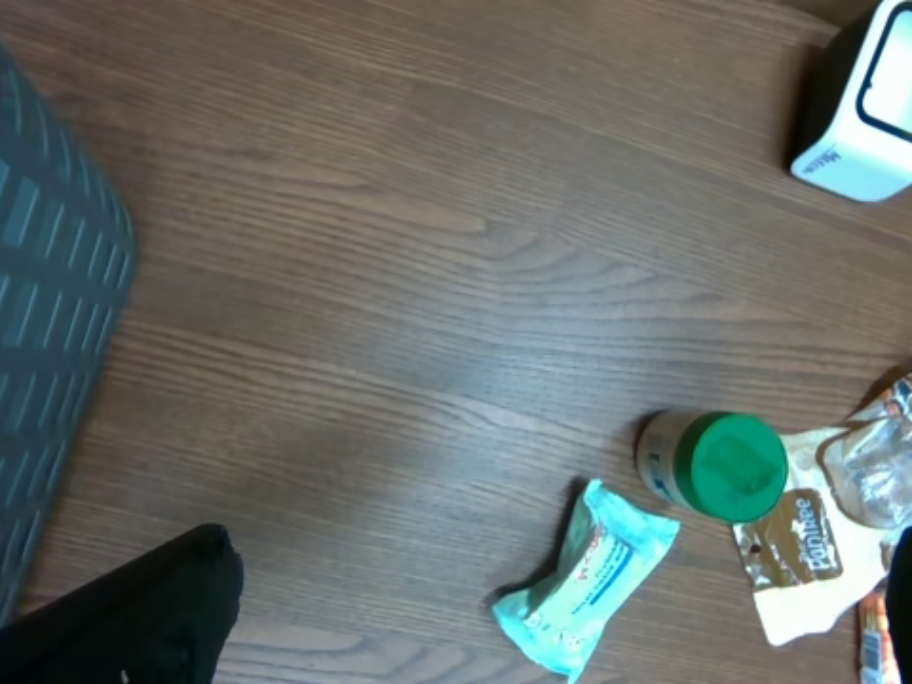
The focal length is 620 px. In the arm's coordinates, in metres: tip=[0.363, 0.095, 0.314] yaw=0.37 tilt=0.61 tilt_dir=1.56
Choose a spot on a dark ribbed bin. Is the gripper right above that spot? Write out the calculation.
Dark ribbed bin: at (33, 257)
Spot straight below the gripper: (413, 442)
Error right in the image: about -0.164 m
Error up in the image: about 0.082 m
Image right, in the arm's axes = (cos(yaw), sin(yaw)) = (cos(0.37), sin(0.37)) = (0.932, 0.362)
Image up, in the arm's axes = (-sin(yaw), cos(yaw)) = (-0.362, 0.932)
Move = error right * image right + error up * image up = -0.164 * (0.932, 0.362) + 0.082 * (-0.362, 0.932) = (-0.183, 0.017) m
New position = tip + move = (0.363, 0.095) + (-0.183, 0.017) = (0.180, 0.112) m
Distance to move = sqrt((-0.183)^2 + 0.017^2) = 0.184 m
Lined up (within 0.02 m)? 0.184 >= 0.02, so no
